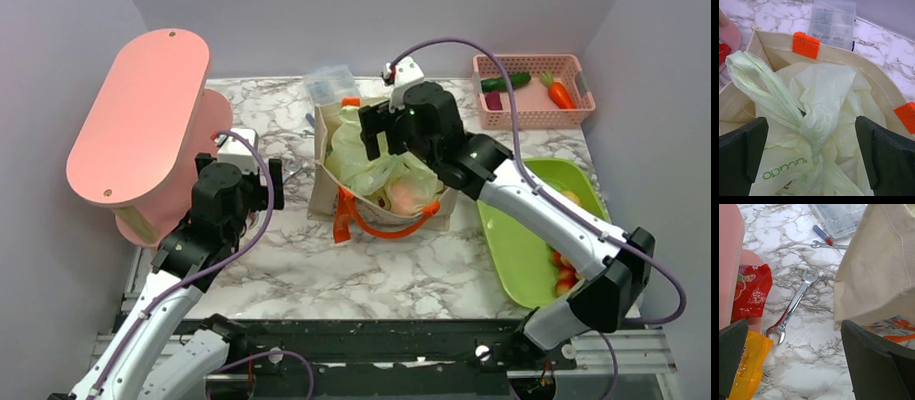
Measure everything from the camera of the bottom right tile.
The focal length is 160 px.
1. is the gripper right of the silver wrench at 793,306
yep
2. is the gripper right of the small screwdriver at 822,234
nope
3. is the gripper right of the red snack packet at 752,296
yep
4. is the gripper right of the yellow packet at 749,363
yep
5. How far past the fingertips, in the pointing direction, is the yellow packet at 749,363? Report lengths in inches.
1.0
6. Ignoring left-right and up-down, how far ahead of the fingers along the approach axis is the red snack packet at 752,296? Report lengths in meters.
0.141
